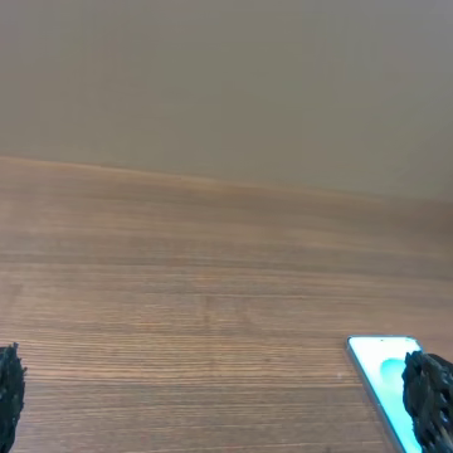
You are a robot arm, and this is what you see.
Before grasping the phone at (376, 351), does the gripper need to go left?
nope
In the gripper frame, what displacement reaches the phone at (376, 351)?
right 5.3 in, down 7.1 in, forward 7.9 in
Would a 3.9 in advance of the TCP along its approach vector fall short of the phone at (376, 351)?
yep
